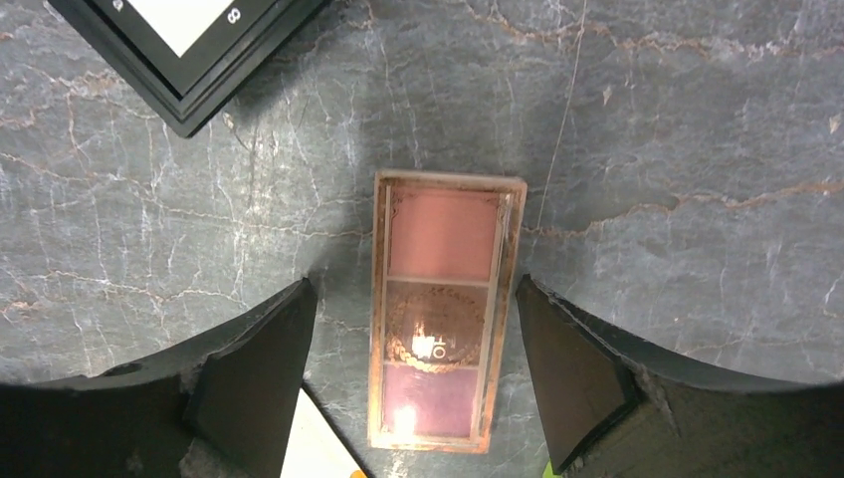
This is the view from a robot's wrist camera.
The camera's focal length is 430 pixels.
Q1. Give your best guess for how wide the blush palette at x=445, y=311 is. I need it in cm. Number only.
A1. 4.8

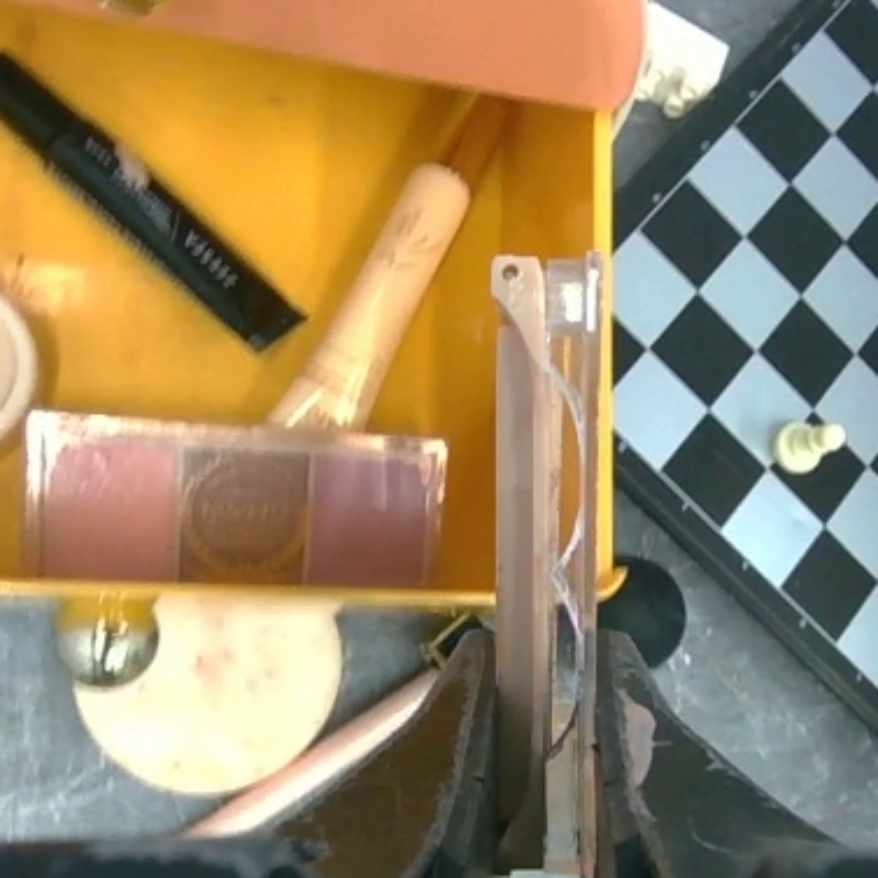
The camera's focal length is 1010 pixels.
Q2. Give your best guess for how wide the pink-brown blush palette at x=234, y=499 is. I need it in cm. Number only.
A2. 4.0

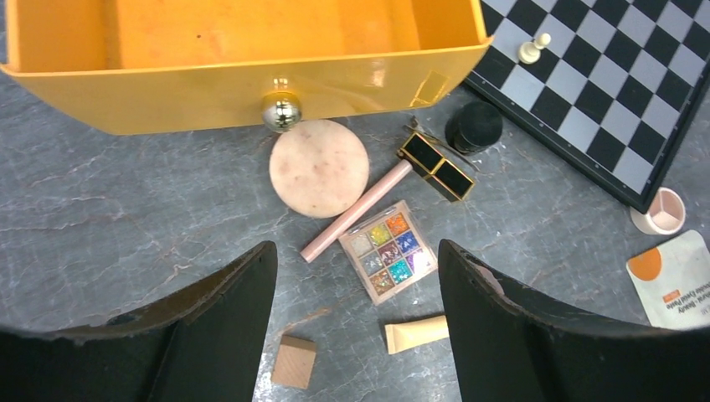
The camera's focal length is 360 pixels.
Q3. Give your best guess for how wide the black cap at x=474, y=126 is. I need it in cm. Number only.
A3. 5.3

